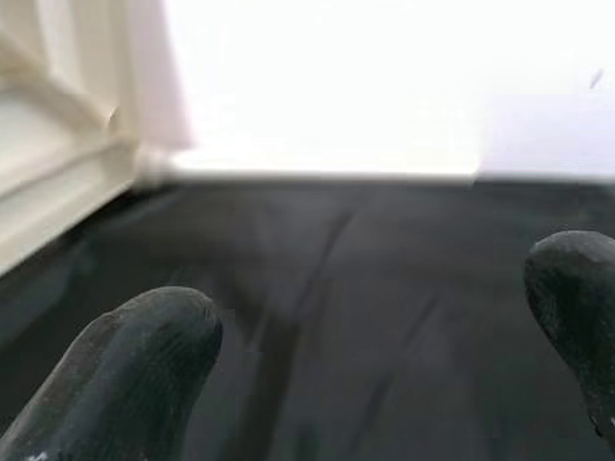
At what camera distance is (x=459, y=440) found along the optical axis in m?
0.208

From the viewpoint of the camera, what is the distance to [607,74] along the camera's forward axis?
21.94 inches

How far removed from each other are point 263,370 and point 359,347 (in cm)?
5.1

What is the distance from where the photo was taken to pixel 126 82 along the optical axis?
57.3cm

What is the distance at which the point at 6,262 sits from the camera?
15.17 inches

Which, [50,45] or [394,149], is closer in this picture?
[50,45]

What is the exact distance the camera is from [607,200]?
1.704 feet

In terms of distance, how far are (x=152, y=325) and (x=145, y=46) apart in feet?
2.014

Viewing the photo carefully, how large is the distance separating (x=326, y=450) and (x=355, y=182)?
1.400 feet

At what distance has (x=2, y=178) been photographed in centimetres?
37.6

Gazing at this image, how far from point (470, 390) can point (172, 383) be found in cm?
18.9

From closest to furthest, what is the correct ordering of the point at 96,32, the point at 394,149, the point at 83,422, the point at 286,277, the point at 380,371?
the point at 83,422 → the point at 380,371 → the point at 286,277 → the point at 96,32 → the point at 394,149

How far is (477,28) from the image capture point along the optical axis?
56.4 centimetres

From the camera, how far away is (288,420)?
22.1 centimetres

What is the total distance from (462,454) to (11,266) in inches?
13.17

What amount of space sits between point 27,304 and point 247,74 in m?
0.382

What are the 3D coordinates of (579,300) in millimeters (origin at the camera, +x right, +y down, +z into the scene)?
(42, 11, 83)

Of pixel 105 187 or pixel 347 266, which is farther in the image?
pixel 105 187

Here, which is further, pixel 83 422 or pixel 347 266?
pixel 347 266

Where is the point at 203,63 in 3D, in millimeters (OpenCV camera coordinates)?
(-120, -192, 625)

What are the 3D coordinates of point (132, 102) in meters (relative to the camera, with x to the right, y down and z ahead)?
(-0.188, -0.137, 0.586)

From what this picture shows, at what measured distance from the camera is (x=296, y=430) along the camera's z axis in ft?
0.707

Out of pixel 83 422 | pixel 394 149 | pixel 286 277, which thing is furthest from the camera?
pixel 394 149
